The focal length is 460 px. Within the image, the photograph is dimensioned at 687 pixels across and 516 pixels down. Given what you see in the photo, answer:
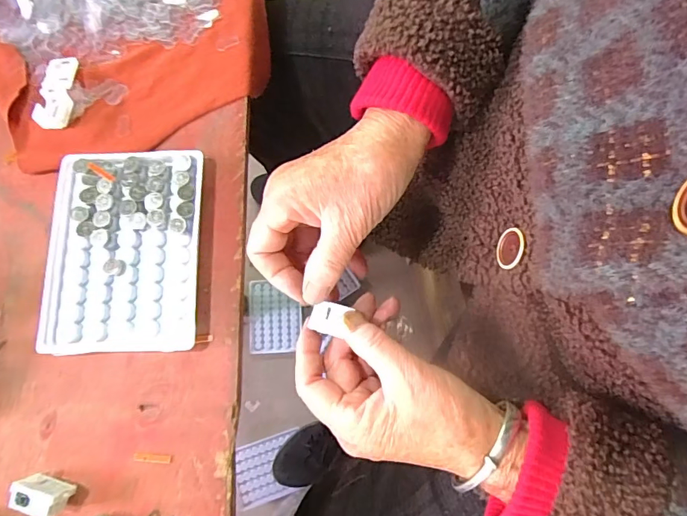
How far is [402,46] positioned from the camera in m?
0.251

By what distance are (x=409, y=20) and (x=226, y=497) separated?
289 millimetres

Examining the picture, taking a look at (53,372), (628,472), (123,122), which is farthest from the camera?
(123,122)

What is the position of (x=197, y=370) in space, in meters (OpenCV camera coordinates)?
(-0.090, 0.069, 0.282)

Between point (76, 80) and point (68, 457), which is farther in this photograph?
point (76, 80)

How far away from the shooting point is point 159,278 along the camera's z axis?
29.0cm

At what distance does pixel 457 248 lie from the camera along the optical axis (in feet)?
0.995

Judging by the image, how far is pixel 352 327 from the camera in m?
0.269

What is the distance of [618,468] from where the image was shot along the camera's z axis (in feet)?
0.710

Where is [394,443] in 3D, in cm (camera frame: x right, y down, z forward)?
(2.8, 10.0, 24.7)

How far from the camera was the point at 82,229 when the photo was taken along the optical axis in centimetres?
29.5

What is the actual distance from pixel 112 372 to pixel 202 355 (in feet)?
0.185

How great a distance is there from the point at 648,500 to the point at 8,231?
40.3 cm

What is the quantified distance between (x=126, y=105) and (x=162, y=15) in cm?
7.8

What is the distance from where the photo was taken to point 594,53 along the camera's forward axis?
0.168 meters

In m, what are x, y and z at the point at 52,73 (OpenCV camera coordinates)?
(-0.209, -0.132, 0.330)

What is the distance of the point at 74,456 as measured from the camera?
27.3cm

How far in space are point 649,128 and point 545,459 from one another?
0.541 ft

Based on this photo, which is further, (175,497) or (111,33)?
(111,33)

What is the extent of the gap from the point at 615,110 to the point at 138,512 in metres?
0.310

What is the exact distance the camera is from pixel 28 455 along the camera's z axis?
0.902 ft

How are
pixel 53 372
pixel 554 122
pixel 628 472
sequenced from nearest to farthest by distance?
1. pixel 554 122
2. pixel 628 472
3. pixel 53 372

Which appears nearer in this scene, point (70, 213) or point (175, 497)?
point (175, 497)
